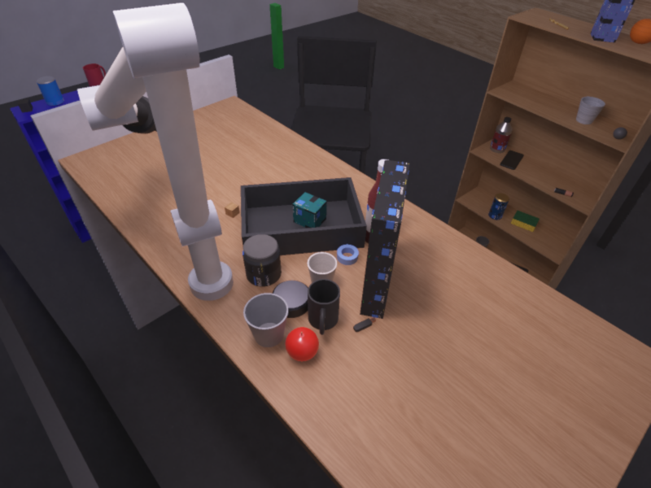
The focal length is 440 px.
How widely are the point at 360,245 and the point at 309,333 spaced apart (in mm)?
323

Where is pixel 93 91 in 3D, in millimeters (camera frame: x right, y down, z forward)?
(-408, -269, 769)

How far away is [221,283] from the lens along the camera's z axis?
971 millimetres

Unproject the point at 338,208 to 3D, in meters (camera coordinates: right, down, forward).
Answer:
(0.037, -0.098, 1.212)

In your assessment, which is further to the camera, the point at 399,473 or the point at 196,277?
the point at 196,277

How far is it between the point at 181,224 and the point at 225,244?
28.0 cm

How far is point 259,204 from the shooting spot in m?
1.202

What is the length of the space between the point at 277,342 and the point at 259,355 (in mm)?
43

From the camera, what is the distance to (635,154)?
1620 mm

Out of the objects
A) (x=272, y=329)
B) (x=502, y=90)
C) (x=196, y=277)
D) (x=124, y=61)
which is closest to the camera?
(x=124, y=61)

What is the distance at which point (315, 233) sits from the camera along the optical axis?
1049 millimetres

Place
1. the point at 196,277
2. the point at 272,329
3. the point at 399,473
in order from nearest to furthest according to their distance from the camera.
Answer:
the point at 399,473
the point at 272,329
the point at 196,277

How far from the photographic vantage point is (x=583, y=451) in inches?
30.01

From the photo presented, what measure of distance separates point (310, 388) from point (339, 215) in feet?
1.655

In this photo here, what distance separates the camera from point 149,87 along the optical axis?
567 mm

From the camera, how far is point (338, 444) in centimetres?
76.3

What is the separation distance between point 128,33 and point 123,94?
0.187 meters

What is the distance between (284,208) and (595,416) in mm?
842

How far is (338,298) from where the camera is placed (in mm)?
878

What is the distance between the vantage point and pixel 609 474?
73.7cm

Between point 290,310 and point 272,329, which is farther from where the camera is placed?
point 290,310

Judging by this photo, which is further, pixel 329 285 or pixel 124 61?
pixel 329 285

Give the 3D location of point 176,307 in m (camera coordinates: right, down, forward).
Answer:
(-0.711, 0.306, 2.088)
